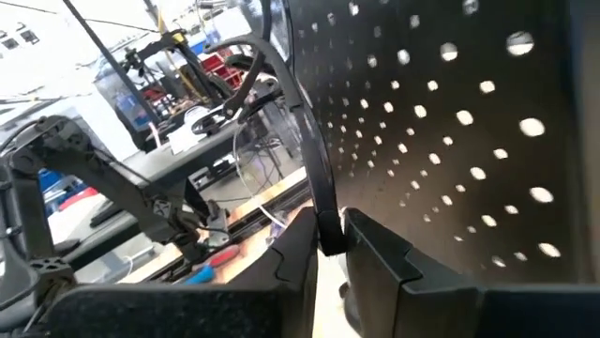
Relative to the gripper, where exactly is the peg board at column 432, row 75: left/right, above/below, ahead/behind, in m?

0.04 metres to the right; 0.05 metres up; 0.03 metres forward.

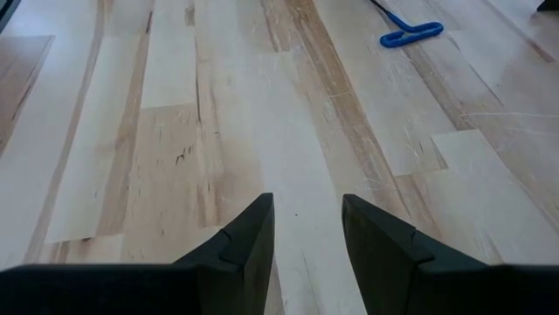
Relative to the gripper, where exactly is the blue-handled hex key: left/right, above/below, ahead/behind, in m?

0.14 metres to the right; 0.08 metres up; 0.24 metres forward.

